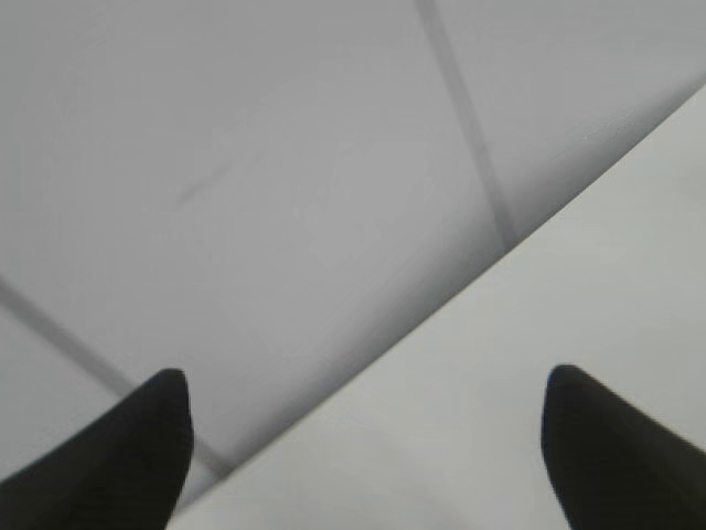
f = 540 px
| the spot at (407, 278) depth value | 544 mm. |
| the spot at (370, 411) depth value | 477 mm. |
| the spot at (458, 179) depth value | 542 mm. |
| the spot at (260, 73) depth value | 410 mm. |
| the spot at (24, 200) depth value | 358 mm. |
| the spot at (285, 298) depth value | 478 mm. |
